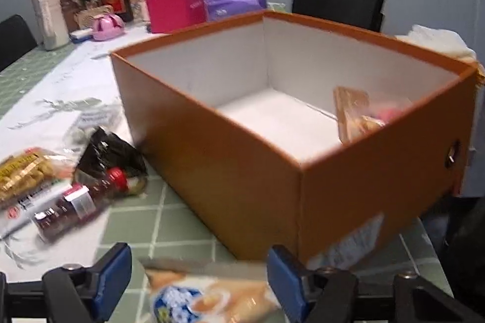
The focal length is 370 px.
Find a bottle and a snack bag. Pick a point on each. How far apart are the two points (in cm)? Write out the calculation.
Bottle: pixel (78, 204), depth ≈ 31.6 cm
Snack bag: pixel (202, 310), depth ≈ 17.2 cm
Gap in the image plane ≈ 11.6 cm
Depth gap = 31.6 − 17.2 = 14.4 cm
Total distance = √(gap in the image plane² + depth gap²) = √(11.6² + 14.4²) = 18.5 cm
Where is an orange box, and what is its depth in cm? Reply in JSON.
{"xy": [224, 126], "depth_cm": 20.4}
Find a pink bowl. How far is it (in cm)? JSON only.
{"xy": [108, 25], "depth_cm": 92.5}
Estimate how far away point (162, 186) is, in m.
0.36
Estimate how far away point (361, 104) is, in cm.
30.8
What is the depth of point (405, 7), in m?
1.06
